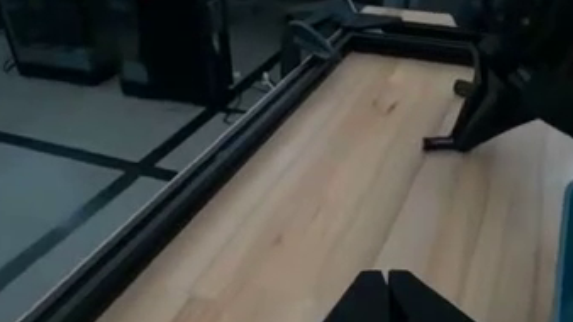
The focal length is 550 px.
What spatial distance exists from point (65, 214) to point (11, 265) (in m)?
0.25

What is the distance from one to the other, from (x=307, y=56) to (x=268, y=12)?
313.7 cm

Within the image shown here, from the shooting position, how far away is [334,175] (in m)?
0.42

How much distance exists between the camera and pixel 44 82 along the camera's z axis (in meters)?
2.79

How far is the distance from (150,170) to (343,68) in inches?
61.00

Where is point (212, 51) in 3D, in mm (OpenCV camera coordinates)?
(-315, -473, 2472)

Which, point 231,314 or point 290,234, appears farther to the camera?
point 290,234

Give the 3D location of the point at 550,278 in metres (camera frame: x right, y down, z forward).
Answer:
(0.159, 0.071, 0.314)

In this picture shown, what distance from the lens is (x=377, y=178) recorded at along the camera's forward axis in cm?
41.7

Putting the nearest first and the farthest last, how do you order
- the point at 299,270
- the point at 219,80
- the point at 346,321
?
the point at 346,321 → the point at 299,270 → the point at 219,80

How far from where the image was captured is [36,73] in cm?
287.8

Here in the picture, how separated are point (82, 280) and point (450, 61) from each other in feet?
1.51

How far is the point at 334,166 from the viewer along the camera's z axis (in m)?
0.43

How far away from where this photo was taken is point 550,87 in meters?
0.35

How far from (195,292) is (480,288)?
0.17 metres

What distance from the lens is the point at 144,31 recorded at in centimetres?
250.0

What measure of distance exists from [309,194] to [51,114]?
231.6 cm

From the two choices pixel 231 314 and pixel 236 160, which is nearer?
pixel 231 314

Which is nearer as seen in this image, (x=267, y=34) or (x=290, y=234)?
(x=290, y=234)

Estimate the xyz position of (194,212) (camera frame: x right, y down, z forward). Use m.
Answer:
(-0.063, 0.036, 0.385)

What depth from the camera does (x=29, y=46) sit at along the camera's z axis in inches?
112.12

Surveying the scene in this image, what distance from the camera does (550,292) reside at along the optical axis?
0.998ft

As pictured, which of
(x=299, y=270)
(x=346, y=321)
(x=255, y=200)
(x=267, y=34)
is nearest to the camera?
(x=346, y=321)
